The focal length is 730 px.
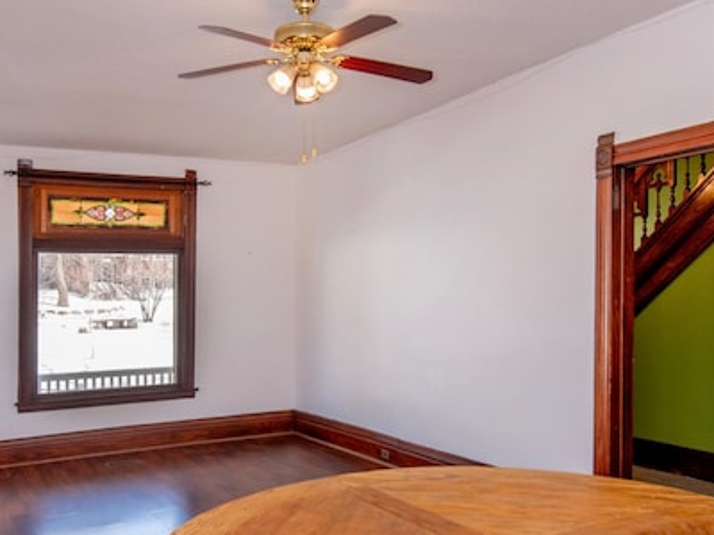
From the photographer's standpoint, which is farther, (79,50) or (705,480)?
(705,480)

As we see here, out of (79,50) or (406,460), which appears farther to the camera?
(406,460)

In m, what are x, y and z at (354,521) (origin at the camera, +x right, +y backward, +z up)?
(-0.01, -1.63, -0.58)

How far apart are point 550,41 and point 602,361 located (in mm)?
1571

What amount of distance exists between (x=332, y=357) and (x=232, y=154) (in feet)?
6.30

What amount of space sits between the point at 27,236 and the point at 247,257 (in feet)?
5.98

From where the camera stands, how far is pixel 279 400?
6.70 meters

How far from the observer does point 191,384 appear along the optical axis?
247 inches

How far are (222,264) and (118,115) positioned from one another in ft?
6.26

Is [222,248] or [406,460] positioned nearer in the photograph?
[406,460]

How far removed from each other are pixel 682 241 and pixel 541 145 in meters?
1.61

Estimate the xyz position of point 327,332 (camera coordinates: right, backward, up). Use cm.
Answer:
(-25, -623, -56)

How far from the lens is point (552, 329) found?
153 inches

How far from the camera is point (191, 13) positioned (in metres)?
3.19

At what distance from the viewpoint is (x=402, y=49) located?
3.63 m

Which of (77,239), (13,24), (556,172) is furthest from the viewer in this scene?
(77,239)

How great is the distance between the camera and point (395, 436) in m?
5.26

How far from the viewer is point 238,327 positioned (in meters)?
6.54

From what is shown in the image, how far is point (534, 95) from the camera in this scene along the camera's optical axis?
405 cm

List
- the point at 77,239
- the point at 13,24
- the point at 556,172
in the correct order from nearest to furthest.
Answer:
the point at 13,24, the point at 556,172, the point at 77,239

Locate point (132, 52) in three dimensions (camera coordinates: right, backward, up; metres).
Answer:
(-1.11, -3.69, 1.07)

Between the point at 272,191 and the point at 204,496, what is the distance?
303 cm

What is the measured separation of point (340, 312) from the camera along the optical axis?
6.04 meters
